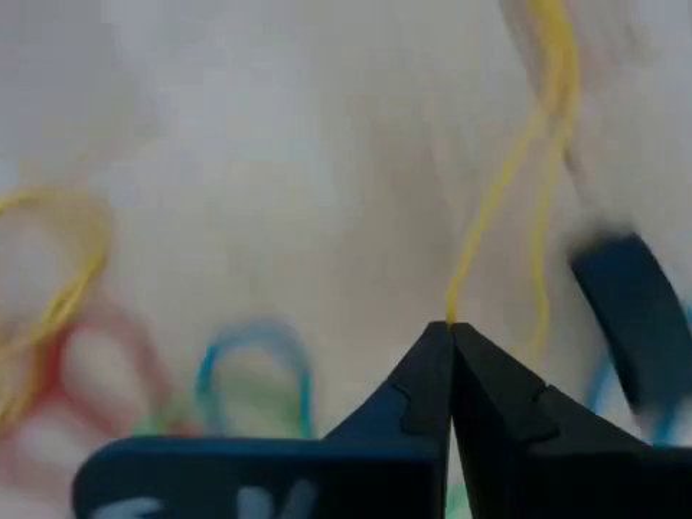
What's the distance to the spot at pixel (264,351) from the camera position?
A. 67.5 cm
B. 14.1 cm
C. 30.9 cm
B. 14.1 cm
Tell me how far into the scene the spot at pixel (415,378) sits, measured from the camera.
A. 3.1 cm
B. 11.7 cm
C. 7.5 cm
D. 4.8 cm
C. 7.5 cm
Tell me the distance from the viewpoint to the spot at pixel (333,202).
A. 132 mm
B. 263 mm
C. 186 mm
A. 132 mm
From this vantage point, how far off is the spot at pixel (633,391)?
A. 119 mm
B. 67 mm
A. 119 mm
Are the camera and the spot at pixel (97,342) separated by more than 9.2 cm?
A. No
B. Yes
B. Yes
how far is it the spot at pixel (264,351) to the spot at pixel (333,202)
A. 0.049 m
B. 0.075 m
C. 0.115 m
A. 0.049 m
